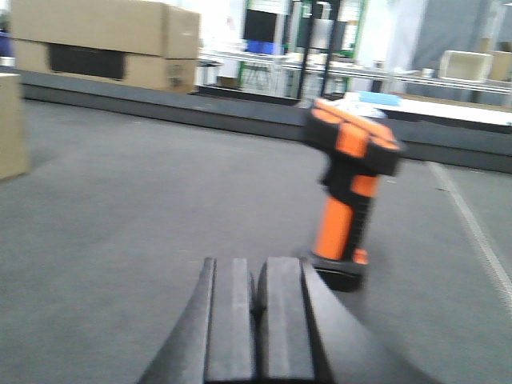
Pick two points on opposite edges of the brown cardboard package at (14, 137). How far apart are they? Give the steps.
Physical span ≈ 15.3 cm
Edge pixels: (14, 74), (14, 175)
Span in pixels = 175 - 74 = 101 px
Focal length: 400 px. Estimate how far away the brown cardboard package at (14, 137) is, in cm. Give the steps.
Distance = focal length × physical span / span in pixels = 400 × 15.3 / 101 = 60.6 cm
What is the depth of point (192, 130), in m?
1.018
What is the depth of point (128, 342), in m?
0.322
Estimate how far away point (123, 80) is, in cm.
113.4
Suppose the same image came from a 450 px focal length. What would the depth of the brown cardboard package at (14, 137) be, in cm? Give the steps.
Distance = focal length × physical span / span in pixels = 450 × 15.3 / 101 = 68.2 cm
